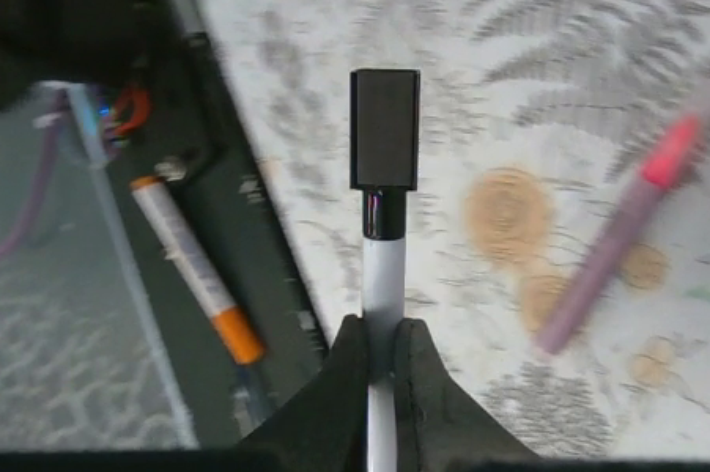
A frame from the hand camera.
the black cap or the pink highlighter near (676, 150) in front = the black cap
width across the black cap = 1.2 centimeters
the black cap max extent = 2.2 centimeters
